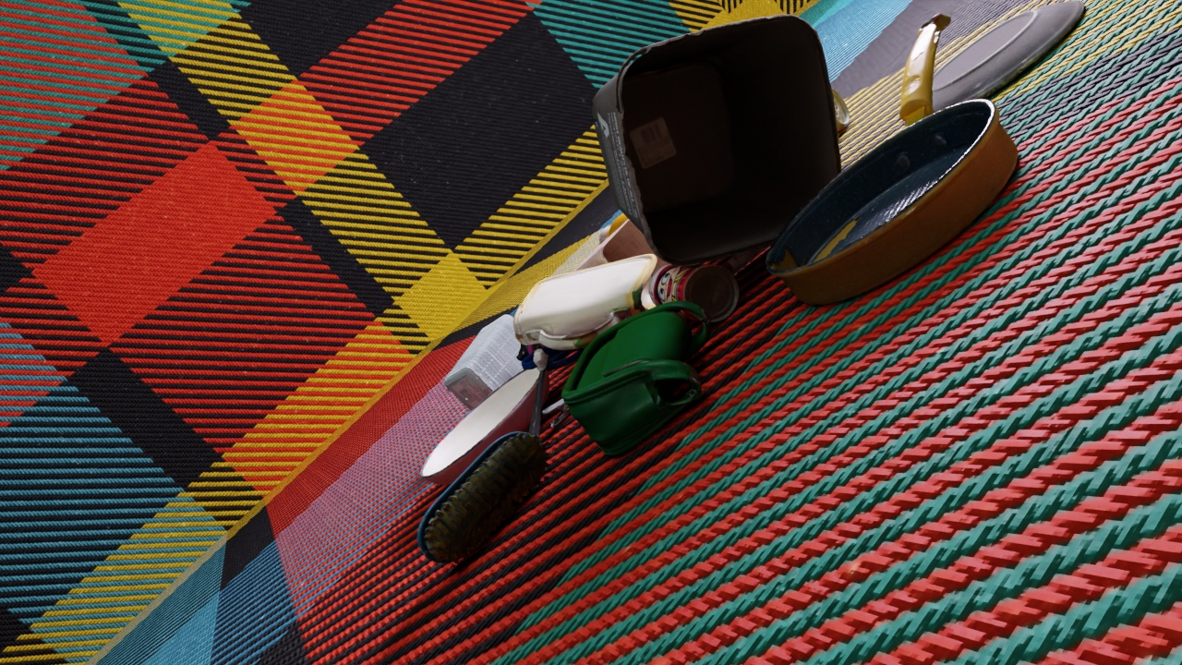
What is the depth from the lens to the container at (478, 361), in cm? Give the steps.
Edge pixels: (443, 383), (513, 328)
True size parallel to the image plane ~ 12.5 cm
Size in the image = sqrt((513 - 443)**2 + (383 - 328)**2) = 89 px
Focal length ~ 850 px
Distance from the camera = focal length * true size / size in the image = 850 * 12.5 / 89 = 119.4 cm
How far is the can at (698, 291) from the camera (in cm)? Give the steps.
Edge pixels: (650, 279), (739, 299)
True size parallel to the image plane ~ 8.9 cm
Size in the image = sqrt((739 - 650)**2 + (299 - 279)**2) = 91 px
Distance from the camera = focal length * true size / size in the image = 850 * 8.9 / 91 = 83.1 cm
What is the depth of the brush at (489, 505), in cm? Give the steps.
Edge pixels: (540, 440), (425, 555)
True size parallel to the image plane ~ 14.7 cm
Size in the image = sqrt((540 - 425)**2 + (555 - 440)**2) = 163 px
Distance from the camera = focal length * true size / size in the image = 850 * 14.7 / 163 = 76.7 cm
